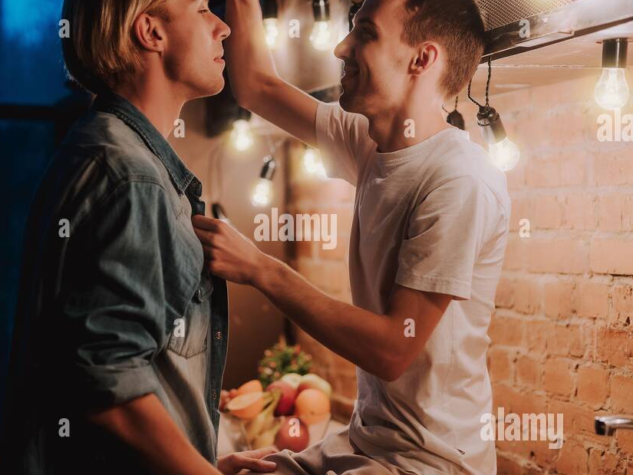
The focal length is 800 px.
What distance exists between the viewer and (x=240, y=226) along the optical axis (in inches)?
121

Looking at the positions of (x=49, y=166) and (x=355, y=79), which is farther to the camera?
(x=355, y=79)

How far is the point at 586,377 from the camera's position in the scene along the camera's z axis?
190cm

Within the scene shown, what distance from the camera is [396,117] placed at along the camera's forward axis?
64.8 inches

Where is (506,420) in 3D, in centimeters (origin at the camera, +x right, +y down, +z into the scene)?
(51, 49, 212)

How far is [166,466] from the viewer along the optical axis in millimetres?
1156

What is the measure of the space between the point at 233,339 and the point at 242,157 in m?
0.70

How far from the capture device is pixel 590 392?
1885mm

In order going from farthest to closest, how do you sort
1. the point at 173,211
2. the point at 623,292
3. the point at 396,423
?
the point at 623,292, the point at 396,423, the point at 173,211

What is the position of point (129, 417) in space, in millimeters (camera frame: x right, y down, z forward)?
(-270, 258, 1135)

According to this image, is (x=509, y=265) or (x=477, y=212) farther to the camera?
(x=509, y=265)

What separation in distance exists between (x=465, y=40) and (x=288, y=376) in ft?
4.61

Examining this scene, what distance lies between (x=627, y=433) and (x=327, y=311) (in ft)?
2.79

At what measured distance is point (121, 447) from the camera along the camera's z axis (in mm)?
1165

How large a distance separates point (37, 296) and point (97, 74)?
438 millimetres

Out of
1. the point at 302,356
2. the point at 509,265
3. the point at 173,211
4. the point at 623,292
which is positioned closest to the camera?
the point at 173,211

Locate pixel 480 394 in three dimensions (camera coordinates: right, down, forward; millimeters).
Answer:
(320, 307, 1554)

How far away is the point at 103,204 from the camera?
1.18m

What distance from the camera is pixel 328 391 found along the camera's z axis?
265 centimetres

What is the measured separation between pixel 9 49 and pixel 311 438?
2.07 metres

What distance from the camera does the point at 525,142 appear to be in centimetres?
209

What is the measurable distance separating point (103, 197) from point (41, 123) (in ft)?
7.45
